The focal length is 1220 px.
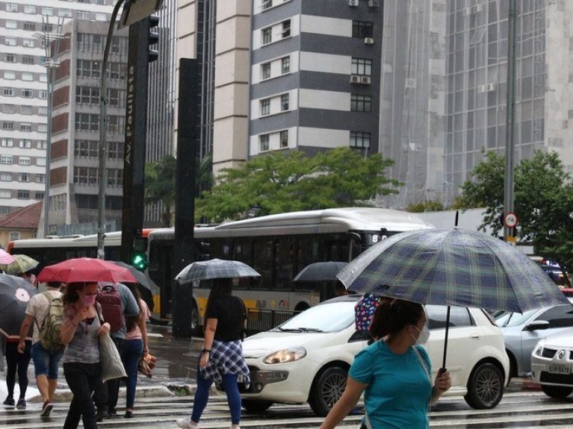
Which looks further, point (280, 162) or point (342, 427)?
point (280, 162)

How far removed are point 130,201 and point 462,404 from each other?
9.66 meters

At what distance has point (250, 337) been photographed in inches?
658

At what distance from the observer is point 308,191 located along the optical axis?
6716 centimetres

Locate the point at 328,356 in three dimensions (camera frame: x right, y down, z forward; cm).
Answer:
(53, 179, 1546)

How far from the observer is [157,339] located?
31.1 meters

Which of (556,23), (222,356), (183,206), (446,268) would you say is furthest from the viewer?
(556,23)

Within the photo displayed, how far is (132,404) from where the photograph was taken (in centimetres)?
1536

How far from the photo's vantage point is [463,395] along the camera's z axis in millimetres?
16766

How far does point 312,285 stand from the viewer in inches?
1183

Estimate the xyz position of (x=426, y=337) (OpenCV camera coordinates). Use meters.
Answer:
(1.12, 0.98, 9.73)

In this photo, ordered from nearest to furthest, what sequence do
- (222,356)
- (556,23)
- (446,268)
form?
(446,268), (222,356), (556,23)

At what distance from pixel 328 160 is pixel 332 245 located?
37.9m

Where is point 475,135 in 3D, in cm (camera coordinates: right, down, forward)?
(952, -399, 6172)

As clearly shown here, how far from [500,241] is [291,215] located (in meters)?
24.0

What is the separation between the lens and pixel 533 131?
191 feet

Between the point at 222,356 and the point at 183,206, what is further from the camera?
the point at 183,206

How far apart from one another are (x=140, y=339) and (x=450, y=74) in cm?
5133

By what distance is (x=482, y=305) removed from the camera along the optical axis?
7.02 meters

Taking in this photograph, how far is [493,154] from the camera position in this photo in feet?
160

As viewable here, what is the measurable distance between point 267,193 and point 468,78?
1340 cm

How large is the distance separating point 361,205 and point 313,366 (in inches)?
1997
